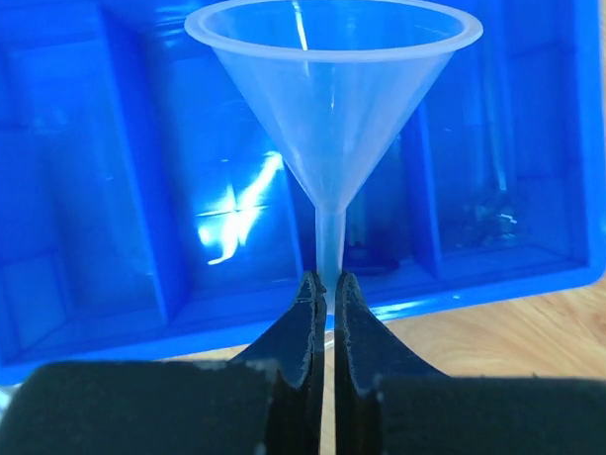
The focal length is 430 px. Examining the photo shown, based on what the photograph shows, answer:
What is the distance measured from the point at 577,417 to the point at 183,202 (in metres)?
0.293

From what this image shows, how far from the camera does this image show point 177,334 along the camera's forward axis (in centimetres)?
23.7

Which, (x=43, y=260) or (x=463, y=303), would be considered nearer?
(x=463, y=303)

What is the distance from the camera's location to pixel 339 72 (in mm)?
87

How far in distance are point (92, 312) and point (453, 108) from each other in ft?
0.958

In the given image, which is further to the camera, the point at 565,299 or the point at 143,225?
the point at 565,299

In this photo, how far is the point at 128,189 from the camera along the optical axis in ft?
0.989

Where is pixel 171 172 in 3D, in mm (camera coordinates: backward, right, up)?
(-299, -89, 38)

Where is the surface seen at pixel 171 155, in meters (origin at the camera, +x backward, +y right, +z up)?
(-0.298, -0.089, 0.049)

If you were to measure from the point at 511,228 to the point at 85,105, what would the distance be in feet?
1.006

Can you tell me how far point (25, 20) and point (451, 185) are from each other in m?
0.274

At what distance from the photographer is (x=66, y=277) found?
1.010 ft

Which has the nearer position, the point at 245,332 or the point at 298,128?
the point at 298,128

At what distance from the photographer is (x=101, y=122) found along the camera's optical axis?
0.965 feet

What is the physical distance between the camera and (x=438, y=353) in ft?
1.066

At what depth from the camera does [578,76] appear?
0.215 meters

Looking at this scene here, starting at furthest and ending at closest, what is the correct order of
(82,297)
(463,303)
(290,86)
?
(82,297), (463,303), (290,86)

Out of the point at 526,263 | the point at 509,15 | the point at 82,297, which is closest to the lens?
the point at 526,263

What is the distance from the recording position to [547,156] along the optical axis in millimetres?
256

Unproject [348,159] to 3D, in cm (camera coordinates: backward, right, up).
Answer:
(-10.4, 1.1, 1.7)

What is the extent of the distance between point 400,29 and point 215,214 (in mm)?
210

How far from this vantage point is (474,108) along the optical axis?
11.61 inches

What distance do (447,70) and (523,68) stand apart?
0.050 metres
